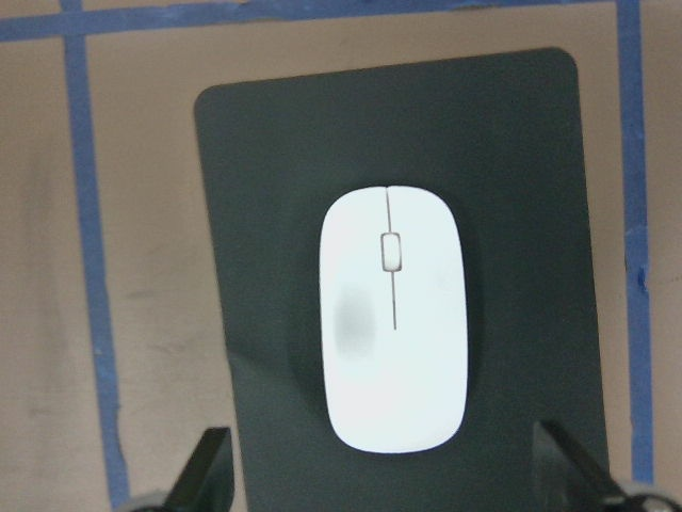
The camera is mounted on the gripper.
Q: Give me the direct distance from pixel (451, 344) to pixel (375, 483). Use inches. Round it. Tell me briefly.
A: Approximately 3 in.
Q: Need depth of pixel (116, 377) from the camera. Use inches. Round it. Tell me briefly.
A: The camera is 9 in from pixel (116, 377).
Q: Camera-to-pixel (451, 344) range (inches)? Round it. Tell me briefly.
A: Around 8 in.
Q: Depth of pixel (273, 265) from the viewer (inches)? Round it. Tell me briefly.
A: 9 in or so.
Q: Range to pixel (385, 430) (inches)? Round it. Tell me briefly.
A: 8 in or so.
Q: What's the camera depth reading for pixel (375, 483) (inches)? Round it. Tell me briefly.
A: Roughly 9 in.
